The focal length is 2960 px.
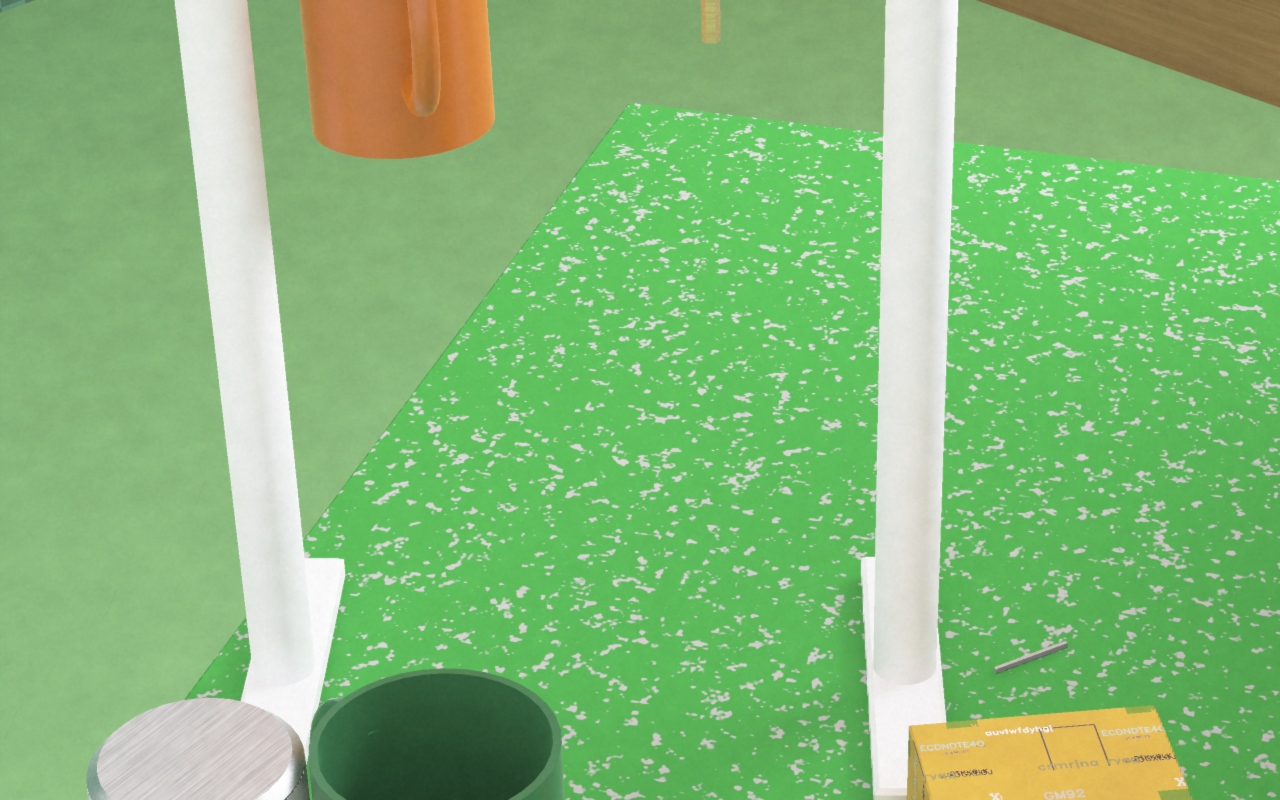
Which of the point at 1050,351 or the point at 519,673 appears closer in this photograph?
the point at 519,673

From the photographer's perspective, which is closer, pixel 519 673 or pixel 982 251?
pixel 519 673

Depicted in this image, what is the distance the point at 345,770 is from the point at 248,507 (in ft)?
0.521

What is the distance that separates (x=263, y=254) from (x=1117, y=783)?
370 millimetres

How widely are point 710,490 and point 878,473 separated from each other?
19.8 centimetres

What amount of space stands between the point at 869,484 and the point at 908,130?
308 mm

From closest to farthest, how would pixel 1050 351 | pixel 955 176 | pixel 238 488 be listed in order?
1. pixel 238 488
2. pixel 1050 351
3. pixel 955 176

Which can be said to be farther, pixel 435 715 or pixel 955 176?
pixel 955 176

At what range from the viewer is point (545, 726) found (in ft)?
3.338

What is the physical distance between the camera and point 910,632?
1.177 metres

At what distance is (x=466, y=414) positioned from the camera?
139.9 cm

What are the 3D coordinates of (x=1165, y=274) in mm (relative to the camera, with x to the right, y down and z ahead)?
(266, -63, 1497)

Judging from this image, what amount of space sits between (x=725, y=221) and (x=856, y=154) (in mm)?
105

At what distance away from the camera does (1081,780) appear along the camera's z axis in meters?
1.078

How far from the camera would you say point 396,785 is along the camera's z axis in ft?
3.465

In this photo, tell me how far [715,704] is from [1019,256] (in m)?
0.405

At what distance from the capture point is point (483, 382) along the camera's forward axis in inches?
56.05

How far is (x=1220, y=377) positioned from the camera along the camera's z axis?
1.410 meters

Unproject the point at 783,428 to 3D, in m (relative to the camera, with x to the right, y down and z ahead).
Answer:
(0.067, 0.013, 1.381)

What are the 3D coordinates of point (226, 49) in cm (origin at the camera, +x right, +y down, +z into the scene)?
(-14.7, -12.5, 105.5)

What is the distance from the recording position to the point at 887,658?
1.187 meters

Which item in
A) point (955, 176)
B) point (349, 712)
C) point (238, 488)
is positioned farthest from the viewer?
point (955, 176)

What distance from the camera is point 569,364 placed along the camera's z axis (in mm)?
1436
